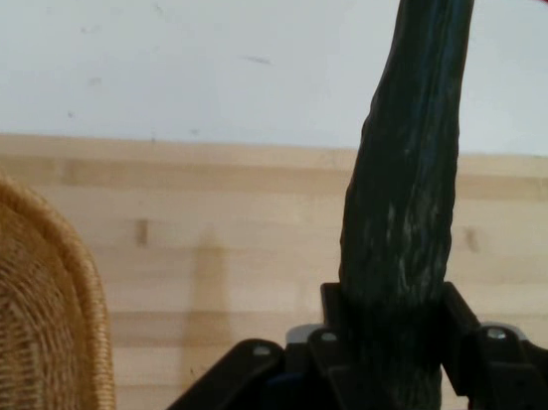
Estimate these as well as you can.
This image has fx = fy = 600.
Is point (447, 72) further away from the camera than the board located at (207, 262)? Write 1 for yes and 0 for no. 0
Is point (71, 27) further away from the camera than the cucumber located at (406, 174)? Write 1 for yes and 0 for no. 1
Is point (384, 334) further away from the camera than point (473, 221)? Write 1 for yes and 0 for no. 0
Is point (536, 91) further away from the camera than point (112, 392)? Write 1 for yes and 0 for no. 1
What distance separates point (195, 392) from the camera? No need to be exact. 5 inches
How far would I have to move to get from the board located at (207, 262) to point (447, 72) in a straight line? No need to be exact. 12 inches
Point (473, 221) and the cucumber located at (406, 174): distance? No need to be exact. 14 inches
